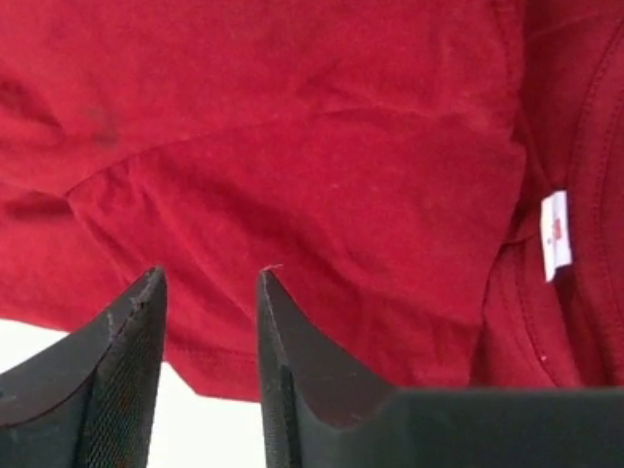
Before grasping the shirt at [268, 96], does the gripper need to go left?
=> no
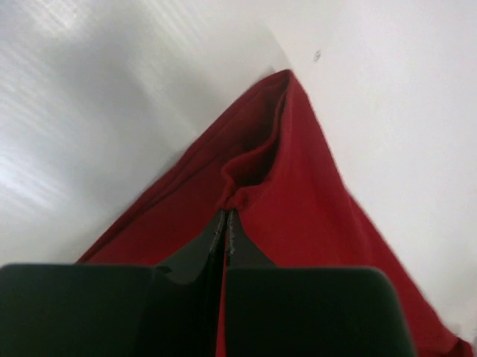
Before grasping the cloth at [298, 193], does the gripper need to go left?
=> no
